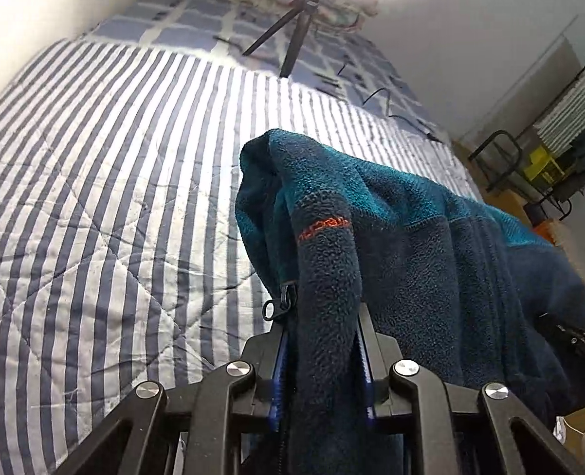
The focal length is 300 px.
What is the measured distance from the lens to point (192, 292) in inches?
9.44

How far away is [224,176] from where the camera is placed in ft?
1.08

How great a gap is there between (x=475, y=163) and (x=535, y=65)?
103.8 centimetres

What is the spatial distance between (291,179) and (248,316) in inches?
6.45

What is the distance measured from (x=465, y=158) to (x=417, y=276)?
2.35m

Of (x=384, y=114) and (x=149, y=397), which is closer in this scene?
(x=149, y=397)

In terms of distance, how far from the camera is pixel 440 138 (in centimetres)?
80.5

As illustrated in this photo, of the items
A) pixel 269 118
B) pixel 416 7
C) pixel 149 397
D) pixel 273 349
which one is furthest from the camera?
pixel 416 7

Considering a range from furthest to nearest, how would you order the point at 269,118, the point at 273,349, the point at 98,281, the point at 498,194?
the point at 498,194 → the point at 269,118 → the point at 98,281 → the point at 273,349

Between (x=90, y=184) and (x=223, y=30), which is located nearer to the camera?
(x=90, y=184)

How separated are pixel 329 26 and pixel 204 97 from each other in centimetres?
90.3

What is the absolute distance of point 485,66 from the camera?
1.58m

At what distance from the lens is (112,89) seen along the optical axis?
323mm

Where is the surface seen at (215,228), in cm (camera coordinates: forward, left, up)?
(28.6, 7.5, 0.8)

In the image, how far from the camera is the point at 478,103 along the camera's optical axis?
186.4 cm

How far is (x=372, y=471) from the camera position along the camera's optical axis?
0.07 meters

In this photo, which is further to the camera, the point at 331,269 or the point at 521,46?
the point at 521,46

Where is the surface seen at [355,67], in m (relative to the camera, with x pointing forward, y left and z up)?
(0.865, -0.195, 0.564)

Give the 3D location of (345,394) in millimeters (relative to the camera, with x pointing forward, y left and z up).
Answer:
(84, -16, -49)

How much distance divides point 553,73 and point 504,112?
0.64 meters

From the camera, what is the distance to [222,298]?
9.86 inches

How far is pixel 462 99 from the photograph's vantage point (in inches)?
72.76

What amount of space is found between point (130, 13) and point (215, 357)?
2.522 feet
